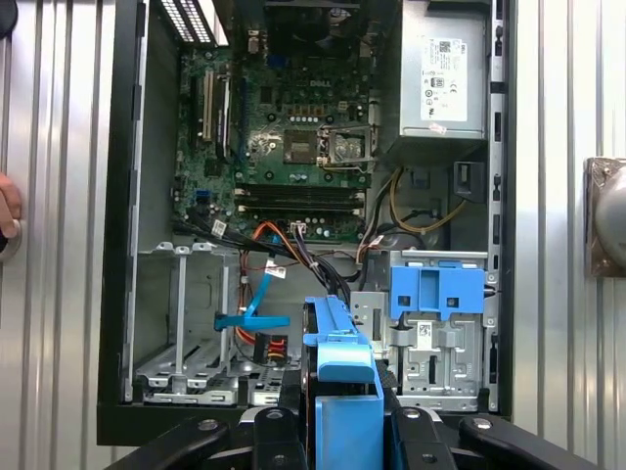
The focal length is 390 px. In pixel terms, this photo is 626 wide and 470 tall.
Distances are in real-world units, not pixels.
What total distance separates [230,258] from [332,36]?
10.23 inches

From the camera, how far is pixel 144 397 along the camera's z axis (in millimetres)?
337

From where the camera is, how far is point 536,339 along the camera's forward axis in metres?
0.509

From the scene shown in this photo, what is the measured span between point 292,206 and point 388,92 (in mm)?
171

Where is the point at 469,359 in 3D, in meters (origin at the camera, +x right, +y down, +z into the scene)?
(0.141, 0.107, 0.345)

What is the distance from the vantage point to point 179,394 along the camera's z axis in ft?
1.130

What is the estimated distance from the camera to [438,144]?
1.231 feet

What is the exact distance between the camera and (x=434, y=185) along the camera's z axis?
0.504 meters

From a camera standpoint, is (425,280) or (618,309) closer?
(425,280)

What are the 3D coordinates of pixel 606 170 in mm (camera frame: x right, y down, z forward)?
(387, -90, 501)

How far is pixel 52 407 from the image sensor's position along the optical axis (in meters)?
0.503

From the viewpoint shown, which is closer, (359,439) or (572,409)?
(359,439)

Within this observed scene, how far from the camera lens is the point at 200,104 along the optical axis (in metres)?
0.493

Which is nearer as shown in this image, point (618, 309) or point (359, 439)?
point (359, 439)

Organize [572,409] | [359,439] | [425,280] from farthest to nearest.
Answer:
1. [572,409]
2. [425,280]
3. [359,439]

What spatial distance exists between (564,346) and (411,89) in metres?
0.402

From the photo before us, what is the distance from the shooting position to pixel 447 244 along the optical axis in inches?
19.17

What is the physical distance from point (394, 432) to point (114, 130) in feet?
1.095

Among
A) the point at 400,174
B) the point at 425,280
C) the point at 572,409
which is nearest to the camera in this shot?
the point at 425,280

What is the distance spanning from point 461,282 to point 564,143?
324mm

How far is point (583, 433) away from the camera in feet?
1.663

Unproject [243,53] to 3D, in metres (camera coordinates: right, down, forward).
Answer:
(-0.084, -0.231, 0.480)

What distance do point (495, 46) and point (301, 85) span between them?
233 mm
